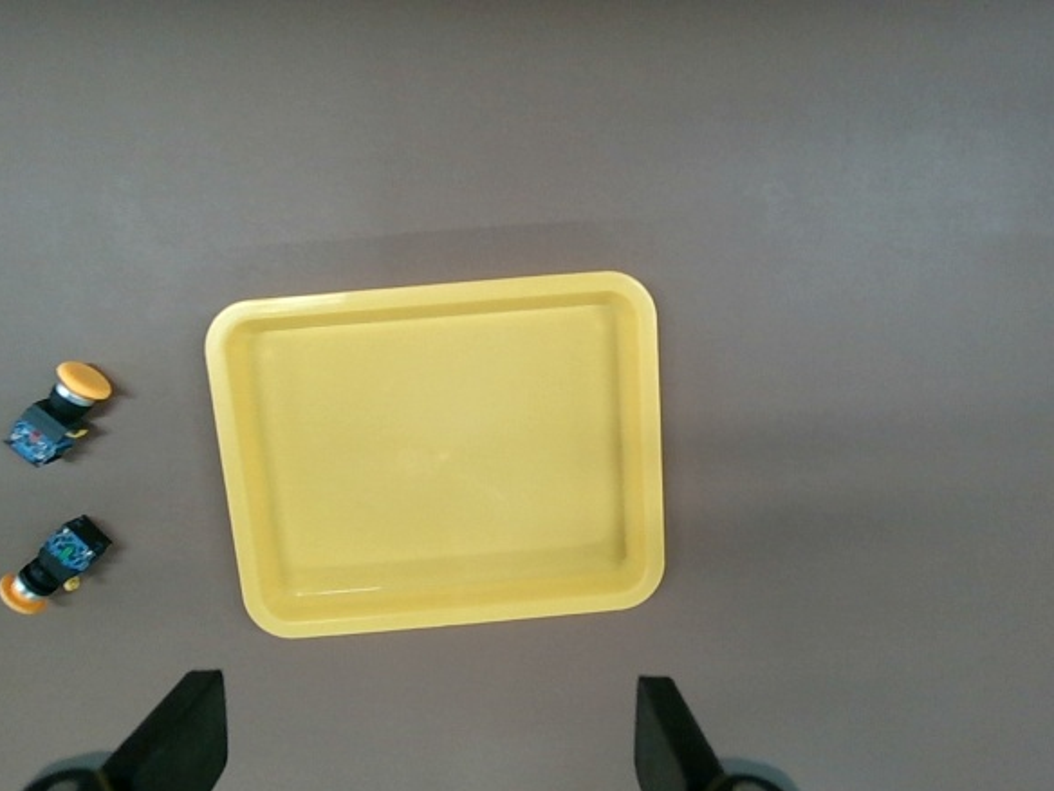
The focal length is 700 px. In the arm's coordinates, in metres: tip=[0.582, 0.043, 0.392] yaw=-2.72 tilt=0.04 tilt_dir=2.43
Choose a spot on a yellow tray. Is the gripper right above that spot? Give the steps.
Yellow tray: pixel (441, 450)
Where the gripper would land: (457, 435)
Error right in the image: about -0.013 m
Error up in the image: about -0.012 m
Image right, in the arm's axes = (cos(yaw), sin(yaw)) = (cos(-2.72), sin(-2.72)) = (-0.912, -0.409)
Image up, in the arm's axes = (-sin(yaw), cos(yaw)) = (0.409, -0.912)
Move = error right * image right + error up * image up = -0.013 * (-0.912, -0.409) + (-0.012) * (0.409, -0.912) = (0.007, 0.016) m
New position = tip + move = (0.582, 0.043) + (0.007, 0.016) = (0.589, 0.059) m
Length of the move = sqrt(0.007^2 + 0.016^2) = 0.017 m
Lined up (within 0.02 m)? 0.017 < 0.02, so yes
